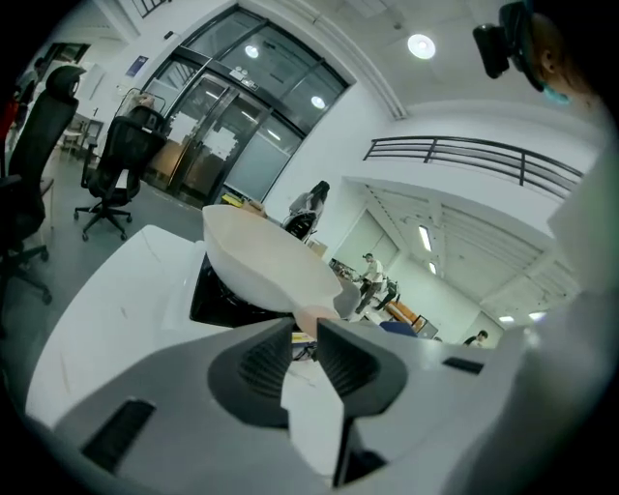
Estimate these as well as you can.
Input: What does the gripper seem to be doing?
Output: Handling a pale, bowl-like object at a white table
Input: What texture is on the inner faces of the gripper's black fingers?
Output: Ridged, with parallel grooves
Input: Find the distance between the spot at pixel [352, 186] and the camera. Report lengths in m.
Output: about 3.3 m
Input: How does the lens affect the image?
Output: It's a wide fisheye view with curved distortion and dark corners.
